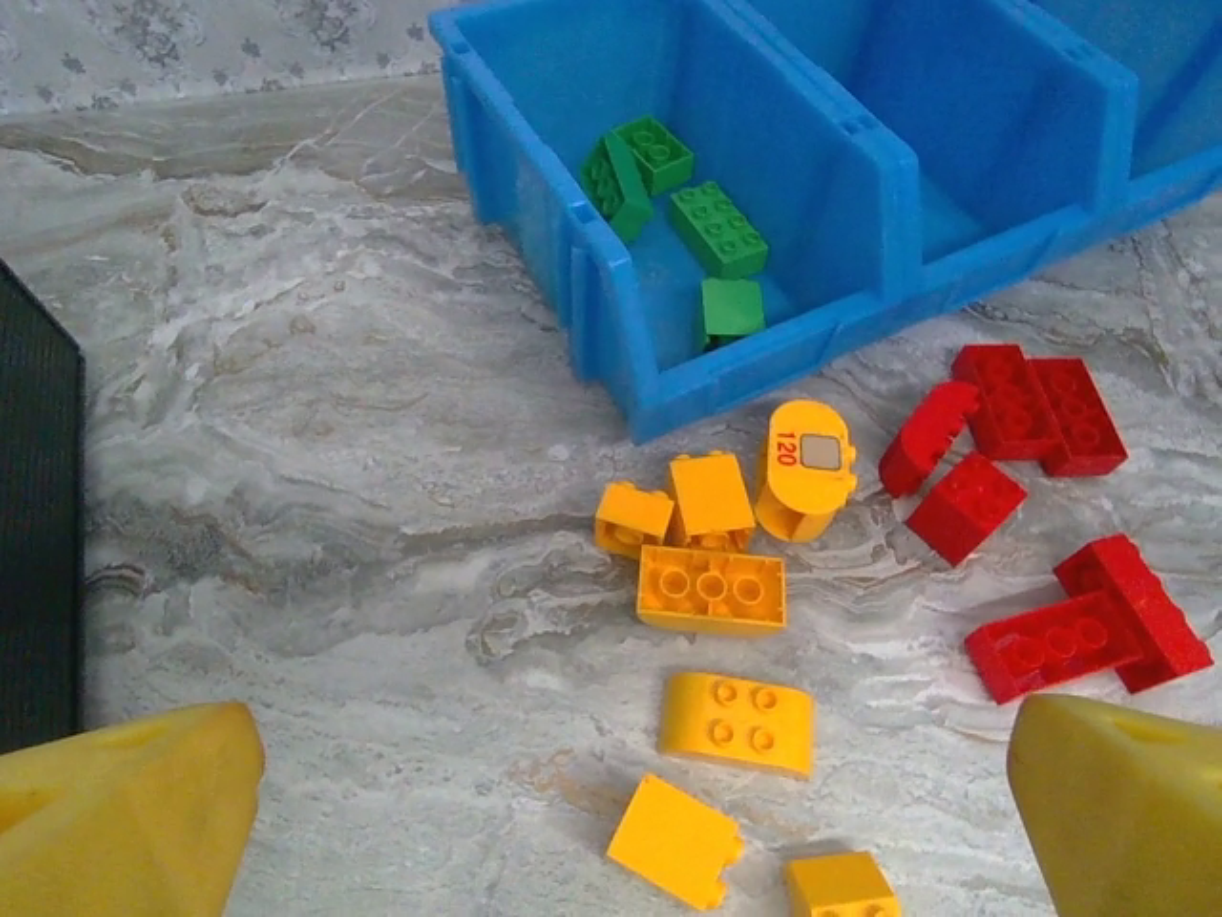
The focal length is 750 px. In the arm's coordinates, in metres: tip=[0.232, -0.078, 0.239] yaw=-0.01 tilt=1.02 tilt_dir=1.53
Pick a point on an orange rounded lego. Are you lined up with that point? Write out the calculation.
Orange rounded lego: pixel (806, 465)
Where the gripper would land, going straight down: (599, 872)
Offset right in the image ≈ 0.092 m
Offset up in the image ≈ 0.166 m
Image right, in the arm's axes = (cos(yaw), sin(yaw)) = (cos(-0.01), sin(-0.01)) = (1.000, -0.010)
Image up, in the arm's axes = (-sin(yaw), cos(yaw)) = (0.010, 1.000)
Move = offset right * image right + offset up * image up = 0.092 * (1.000, -0.010) + 0.166 * (0.010, 1.000) = (0.094, 0.165) m
Goal = tip + move = (0.232, -0.078) + (0.094, 0.165) = (0.326, 0.087) m
Distance to move = sqrt(0.094^2 + 0.165^2) = 0.190 m
Lined up (within 0.02 m)? 0.190 >= 0.02, so no
